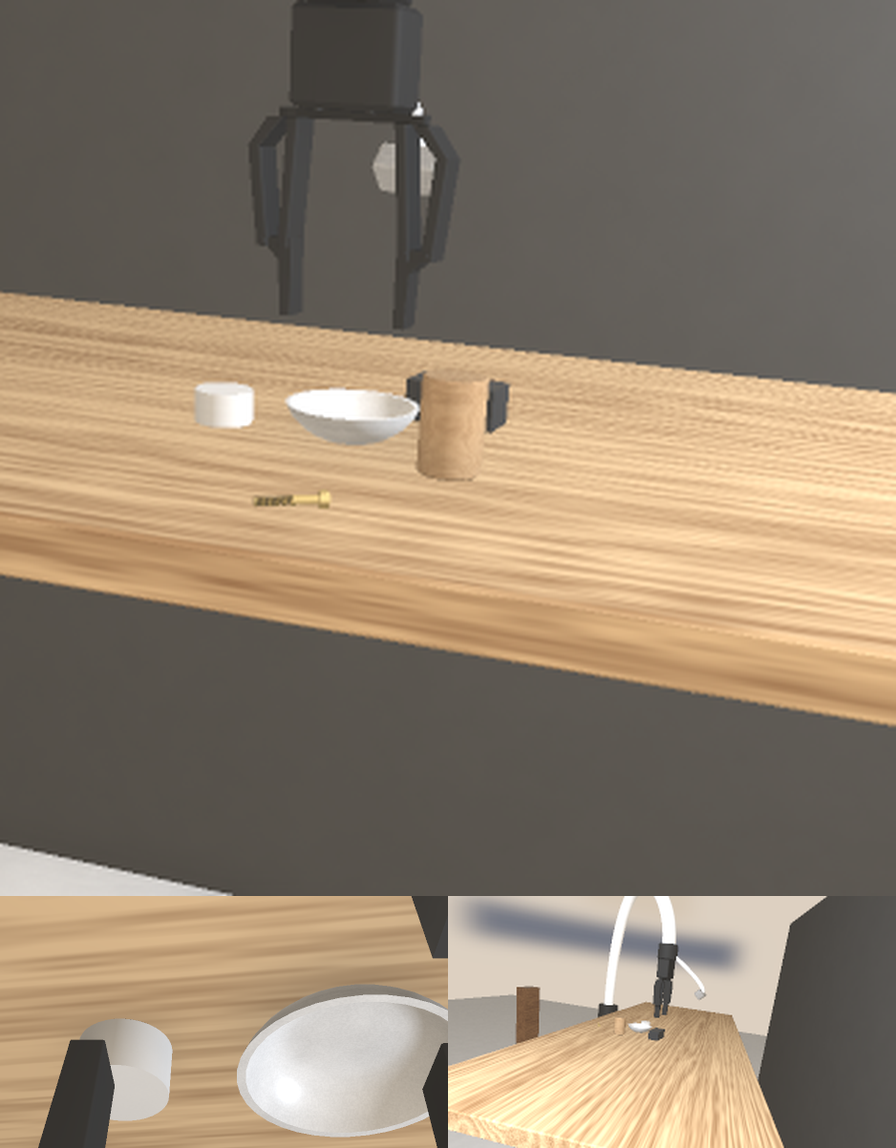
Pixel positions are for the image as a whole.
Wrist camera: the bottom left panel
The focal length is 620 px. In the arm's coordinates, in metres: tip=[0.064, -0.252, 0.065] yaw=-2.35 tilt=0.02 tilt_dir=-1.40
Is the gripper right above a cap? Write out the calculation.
Cap: pixel (136, 1066)
Where the gripper would land: (259, 899)
Error right in the image ≈ -0.039 m
Error up in the image ≈ -0.054 m
Image right, in the arm's axes = (cos(yaw), sin(yaw)) = (cos(-2.35), sin(-2.35)) = (-0.703, -0.711)
Image up, in the arm's axes = (-sin(yaw), cos(yaw)) = (0.711, -0.703)
Move = error right × image right + error up × image up = -0.039 × (-0.703, -0.711) + (-0.054) × (0.711, -0.703) = (-0.011, 0.066) m
Goal = tip + move = (0.064, -0.252) + (-0.011, 0.066) = (0.053, -0.186) m
Length of the move = √((-0.011)² + 0.066²) = 0.067 m
Lined up (within 0.02 m)? 0.067 ≥ 0.02, so no
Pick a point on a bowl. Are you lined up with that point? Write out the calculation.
Bowl: pixel (347, 1060)
Where the gripper would land: (259, 899)
Error right in the image ≈ 0.034 m
Error up in the image ≈ -0.070 m
Image right, in the arm's axes = (cos(yaw), sin(yaw)) = (cos(-2.35), sin(-2.35)) = (-0.703, -0.711)
Image up, in the arm's axes = (-sin(yaw), cos(yaw)) = (0.711, -0.703)
Move = error right × image right + error up × image up = 0.034 × (-0.703, -0.711) + (-0.070) × (0.711, -0.703) = (-0.074, 0.025) m
Goal = tip + move = (0.064, -0.252) + (-0.074, 0.025) = (-0.010, -0.227) m
Length of the move = √((-0.074)² + 0.025²) = 0.078 m
Lined up (within 0.02 m)? 0.078 ≥ 0.02, so no
